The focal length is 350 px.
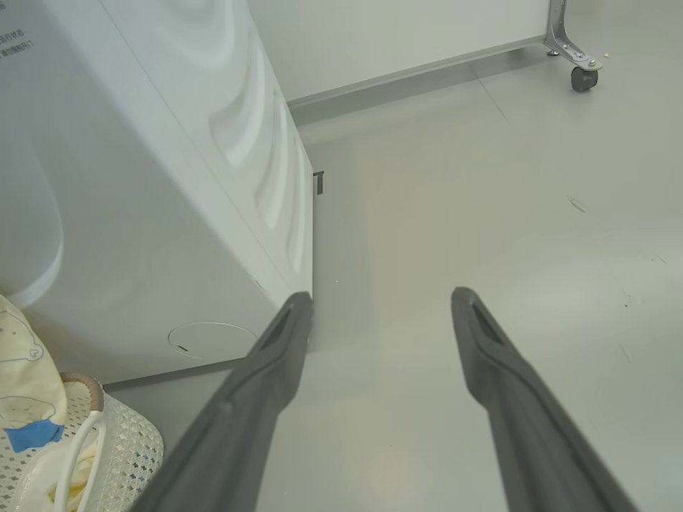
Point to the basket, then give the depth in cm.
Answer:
(135, 434), 41.7 cm

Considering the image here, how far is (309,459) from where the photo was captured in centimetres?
41.5

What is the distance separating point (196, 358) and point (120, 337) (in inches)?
3.75

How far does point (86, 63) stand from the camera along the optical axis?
0.208 meters

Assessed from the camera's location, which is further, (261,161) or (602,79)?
(602,79)

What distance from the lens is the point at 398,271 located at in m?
0.548

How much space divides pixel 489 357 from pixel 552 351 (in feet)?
1.320

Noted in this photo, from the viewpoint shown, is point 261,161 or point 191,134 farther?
point 261,161

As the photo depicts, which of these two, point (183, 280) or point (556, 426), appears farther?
point (183, 280)

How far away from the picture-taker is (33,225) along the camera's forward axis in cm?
32.0

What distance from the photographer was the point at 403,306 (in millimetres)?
504

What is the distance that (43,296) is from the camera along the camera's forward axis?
369mm

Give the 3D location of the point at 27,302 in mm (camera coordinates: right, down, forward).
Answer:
(-311, 46, 379)

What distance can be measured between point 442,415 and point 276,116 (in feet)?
1.557

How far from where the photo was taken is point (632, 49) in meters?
0.759

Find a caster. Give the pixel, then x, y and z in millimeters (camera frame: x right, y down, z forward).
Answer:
(583, 77), at (511, -381, 686)

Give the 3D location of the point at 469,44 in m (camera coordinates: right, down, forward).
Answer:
(0.296, -0.492, 0.785)

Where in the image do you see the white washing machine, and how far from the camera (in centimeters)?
[142,214], 29.2 centimeters

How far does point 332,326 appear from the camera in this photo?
0.519 m

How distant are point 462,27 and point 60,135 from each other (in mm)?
810
